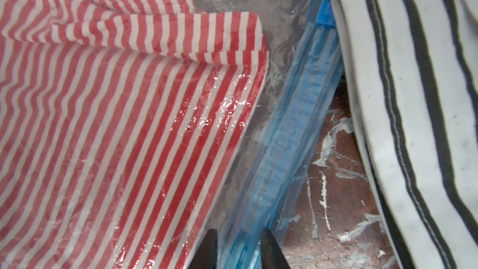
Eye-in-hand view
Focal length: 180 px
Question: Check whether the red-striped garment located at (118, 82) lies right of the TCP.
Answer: No

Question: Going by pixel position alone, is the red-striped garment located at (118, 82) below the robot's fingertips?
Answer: No

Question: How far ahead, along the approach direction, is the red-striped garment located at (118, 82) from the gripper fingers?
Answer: About 0.051 metres

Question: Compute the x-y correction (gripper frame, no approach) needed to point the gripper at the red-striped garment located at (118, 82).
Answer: 0.072 metres left; 0.064 metres up

